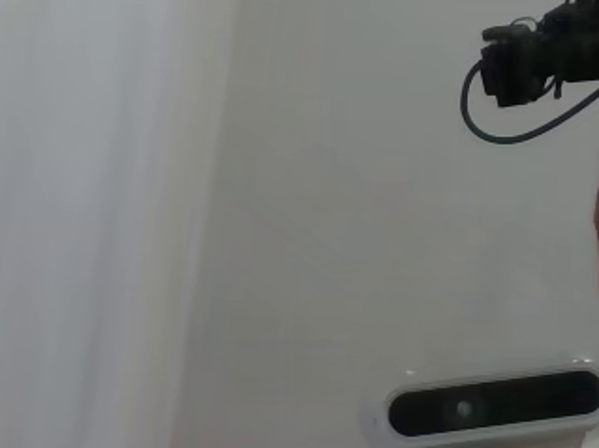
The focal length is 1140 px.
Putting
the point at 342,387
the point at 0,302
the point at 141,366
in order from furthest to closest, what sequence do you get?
the point at 342,387
the point at 141,366
the point at 0,302

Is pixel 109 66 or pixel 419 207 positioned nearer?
pixel 109 66

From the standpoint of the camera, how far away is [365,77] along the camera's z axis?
6.036 feet

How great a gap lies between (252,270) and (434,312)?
0.294 metres

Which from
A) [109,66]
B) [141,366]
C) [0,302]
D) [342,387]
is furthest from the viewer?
[342,387]

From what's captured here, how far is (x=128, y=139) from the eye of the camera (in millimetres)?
1320

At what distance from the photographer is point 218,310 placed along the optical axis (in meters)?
1.794

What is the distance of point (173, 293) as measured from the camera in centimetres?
163.5

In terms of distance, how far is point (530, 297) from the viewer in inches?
70.34

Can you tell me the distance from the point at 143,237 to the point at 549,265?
2.254 ft

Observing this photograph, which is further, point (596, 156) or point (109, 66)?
point (596, 156)

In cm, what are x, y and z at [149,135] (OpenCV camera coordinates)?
(-18.2, -10.7, 140.3)

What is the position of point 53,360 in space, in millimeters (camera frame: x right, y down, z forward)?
(-247, 138, 1155)

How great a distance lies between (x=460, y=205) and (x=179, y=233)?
1.524 feet

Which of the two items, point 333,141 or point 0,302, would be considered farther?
point 333,141

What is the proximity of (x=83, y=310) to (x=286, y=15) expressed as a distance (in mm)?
785

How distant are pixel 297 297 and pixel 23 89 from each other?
863 millimetres

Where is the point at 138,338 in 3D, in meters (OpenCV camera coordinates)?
(-0.208, 0.148, 1.475)

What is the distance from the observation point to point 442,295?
179.0 centimetres

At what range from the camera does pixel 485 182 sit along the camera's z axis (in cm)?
181.2

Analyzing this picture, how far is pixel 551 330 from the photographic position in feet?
5.836

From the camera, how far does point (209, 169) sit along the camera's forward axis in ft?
5.886

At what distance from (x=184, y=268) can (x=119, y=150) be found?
443mm
